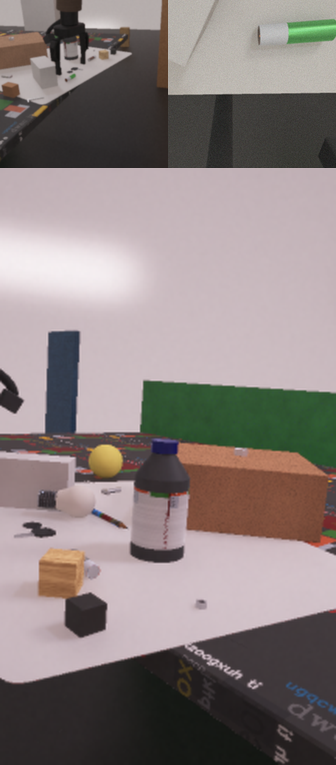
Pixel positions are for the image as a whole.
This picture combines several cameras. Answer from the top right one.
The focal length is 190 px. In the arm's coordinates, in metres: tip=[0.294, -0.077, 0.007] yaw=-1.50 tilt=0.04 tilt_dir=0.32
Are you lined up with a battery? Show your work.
Battery: at (297, 32)
Spot straight below the gripper: (228, 90)
Error right in the picture ≈ 0.045 m
Error up in the picture ≈ 0.053 m
Picture right, in the arm's axes = (cos(yaw), sin(yaw)) = (cos(-1.50), sin(-1.50)) = (0.071, -0.997)
Picture up, in the arm's axes = (-sin(yaw), cos(yaw)) = (0.997, 0.071)
Move = error right × picture right + error up × picture up = 0.045 × (0.071, -0.997) + 0.053 × (0.997, 0.071) = (0.056, -0.041) m
Target = tip + move = (0.294, -0.077) + (0.056, -0.041) = (0.350, -0.118) m
Length of the move = √(0.056² + (-0.041)²) = 0.069 m
Lined up (within 0.02 m)? 0.069 ≥ 0.02, so no
